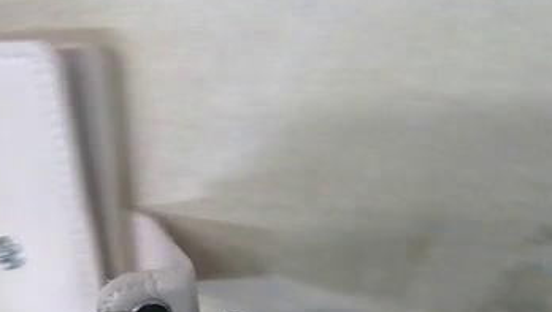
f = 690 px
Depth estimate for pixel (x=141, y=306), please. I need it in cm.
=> approximately 14.1 centimeters
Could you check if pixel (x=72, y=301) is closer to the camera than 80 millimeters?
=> no
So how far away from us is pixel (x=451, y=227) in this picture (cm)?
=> approximately 14.8 centimeters
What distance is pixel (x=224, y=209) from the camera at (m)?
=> approximately 0.162 meters
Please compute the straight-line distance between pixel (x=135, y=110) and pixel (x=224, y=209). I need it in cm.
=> approximately 3.1 centimeters
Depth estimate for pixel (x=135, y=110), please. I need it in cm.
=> approximately 16.1 centimeters
